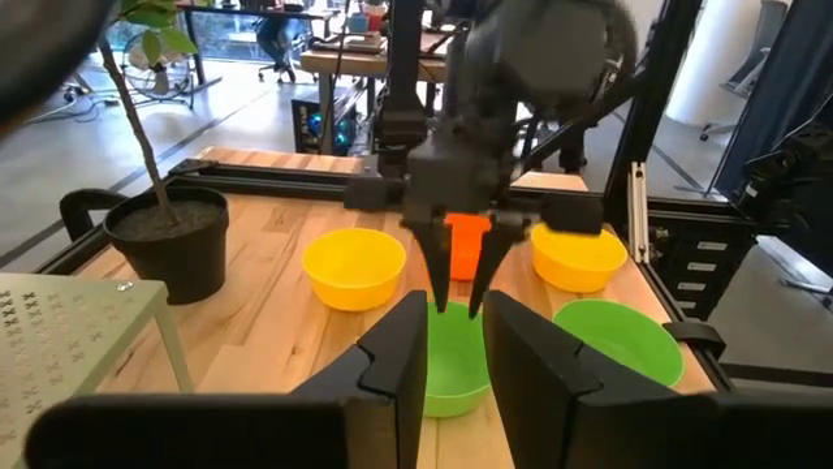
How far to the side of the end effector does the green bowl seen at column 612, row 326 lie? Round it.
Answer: Looks like 19 centimetres right.
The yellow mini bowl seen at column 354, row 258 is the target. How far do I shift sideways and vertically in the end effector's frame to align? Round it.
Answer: Shift 9 centimetres left and 15 centimetres down.
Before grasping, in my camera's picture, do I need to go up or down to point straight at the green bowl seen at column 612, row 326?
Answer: Down in the wrist-cam view.
